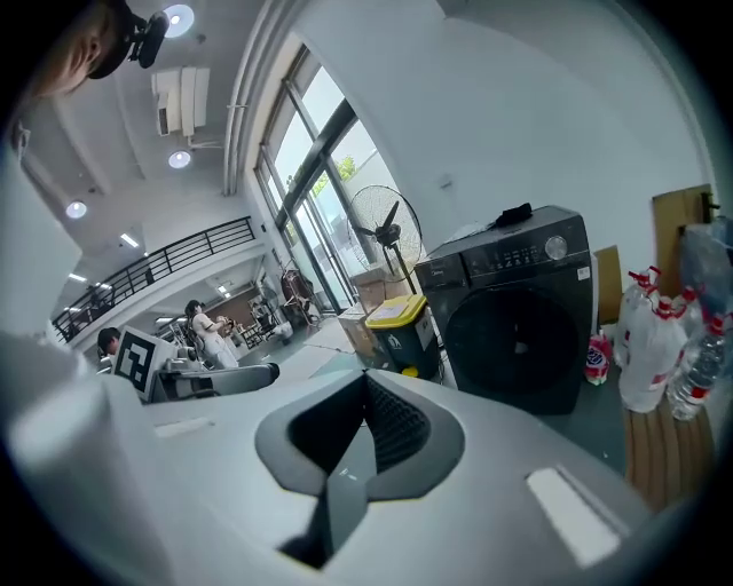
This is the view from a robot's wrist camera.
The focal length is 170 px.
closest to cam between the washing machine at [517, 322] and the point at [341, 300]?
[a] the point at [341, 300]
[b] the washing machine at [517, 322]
b
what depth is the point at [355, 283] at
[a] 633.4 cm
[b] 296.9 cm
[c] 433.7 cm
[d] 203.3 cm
d
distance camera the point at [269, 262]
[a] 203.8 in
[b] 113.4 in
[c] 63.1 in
a
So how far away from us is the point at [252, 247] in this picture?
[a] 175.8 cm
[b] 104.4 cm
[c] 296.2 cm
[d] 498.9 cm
d
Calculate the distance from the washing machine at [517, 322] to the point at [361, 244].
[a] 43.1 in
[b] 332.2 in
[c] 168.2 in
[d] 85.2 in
d
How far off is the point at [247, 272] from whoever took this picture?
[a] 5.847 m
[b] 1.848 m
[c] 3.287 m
a
